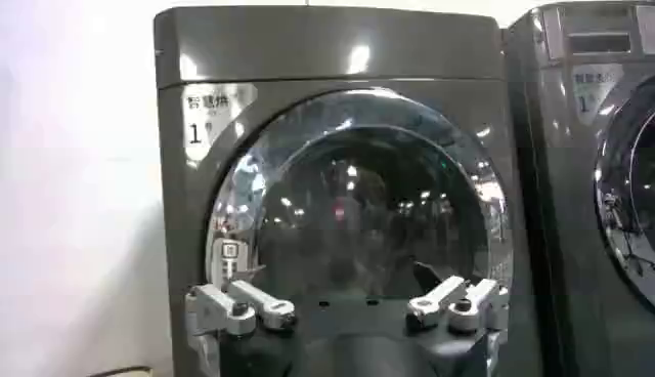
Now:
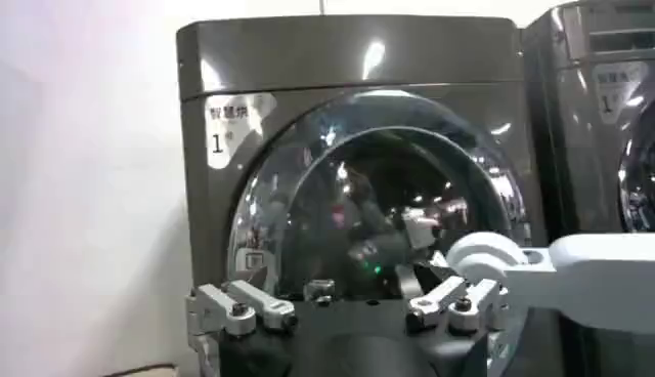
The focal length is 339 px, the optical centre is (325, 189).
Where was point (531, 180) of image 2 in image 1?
[512, 180]
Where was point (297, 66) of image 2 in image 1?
[280, 56]
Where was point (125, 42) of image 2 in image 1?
[102, 32]
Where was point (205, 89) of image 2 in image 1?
[183, 77]
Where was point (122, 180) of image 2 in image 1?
[97, 175]
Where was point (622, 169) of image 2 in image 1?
[598, 169]
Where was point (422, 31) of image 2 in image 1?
[406, 26]
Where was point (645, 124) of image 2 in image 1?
[620, 124]
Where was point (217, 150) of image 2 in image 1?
[195, 140]
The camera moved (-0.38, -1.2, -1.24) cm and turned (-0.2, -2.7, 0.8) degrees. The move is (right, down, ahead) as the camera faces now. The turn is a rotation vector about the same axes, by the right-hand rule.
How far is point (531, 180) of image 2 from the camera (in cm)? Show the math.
In image 1: (512, 180)
Lens distortion: small
Corrected for the turn = (512, 180) rotated by (0.2, 2.7, -0.8) degrees = (533, 176)
Shift in y = 176 - 180 = -4 px, too small to triangulate
Estimated depth ≈ 66.1 cm
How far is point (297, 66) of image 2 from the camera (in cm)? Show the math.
In image 1: (280, 56)
Lens distortion: small
Corrected for the turn = (280, 56) rotated by (0.2, 2.7, -0.8) degrees = (294, 56)
Shift in y = 56 - 66 = -10 px
Pixels from centre = 56 - 189 = -133 px
Depth = (focal length × move down - pixels from centre × move ahead) / shift = (339 × (-1.2) - (-133) × (-1.24)) / (-10) = (-406.8 - 164.92) / (-10) = -571.72 / (-10) = 57.2 cm
